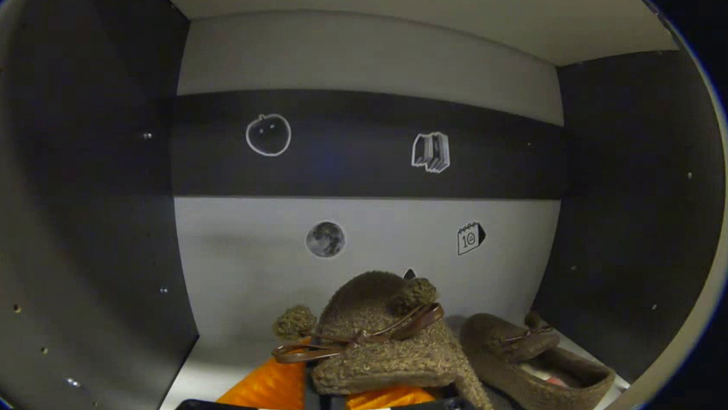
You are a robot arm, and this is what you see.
Input: What depth would a depth sensor at the camera report for the spot at (431, 159)?
Output: 280 mm
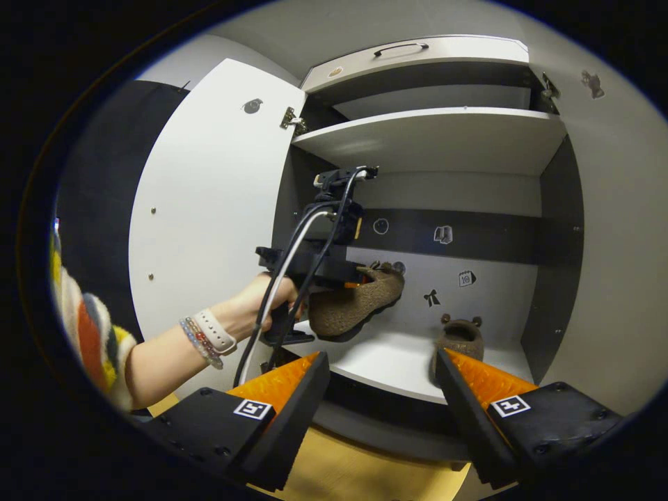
Input: What depth would a depth sensor at the camera report for the spot at (515, 208)?
Output: 356 mm
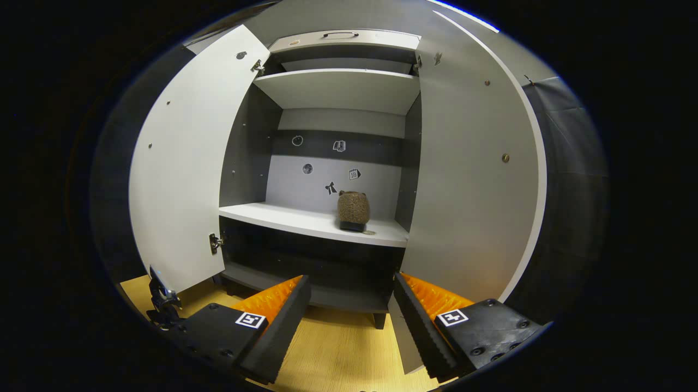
Input: What depth would a depth sensor at the camera report for the spot at (470, 238)?
Output: 142 mm
